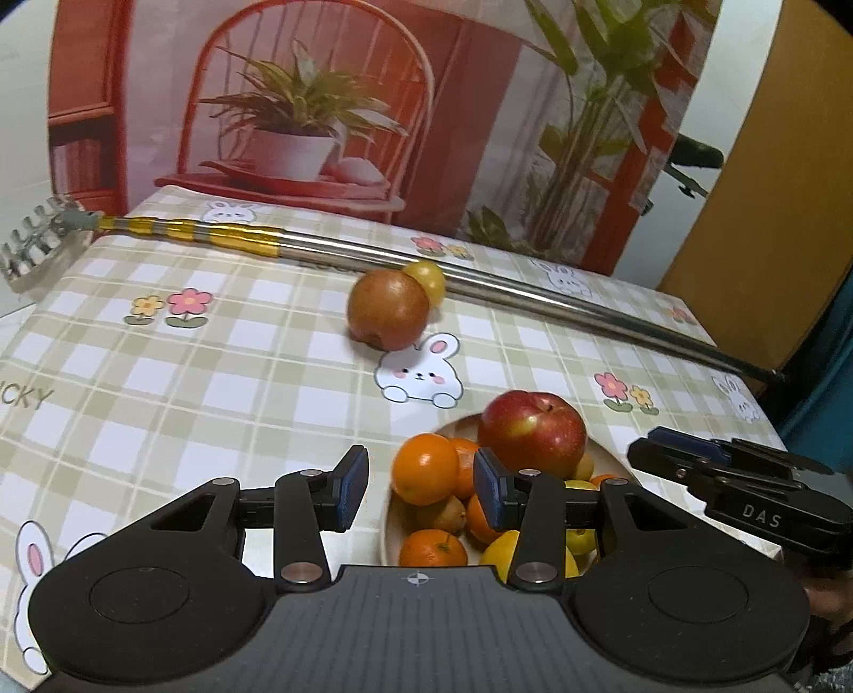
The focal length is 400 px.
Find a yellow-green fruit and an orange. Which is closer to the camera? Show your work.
Yellow-green fruit: at (433, 273), depth ≈ 35.5 cm
Orange: at (425, 467), depth ≈ 18.5 cm
Comparison: 18.5 < 35.5
Closer to the camera: orange
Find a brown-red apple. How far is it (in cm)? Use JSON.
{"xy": [531, 429], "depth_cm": 21.8}
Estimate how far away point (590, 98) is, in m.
0.554
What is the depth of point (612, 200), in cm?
70.1
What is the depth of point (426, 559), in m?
0.175
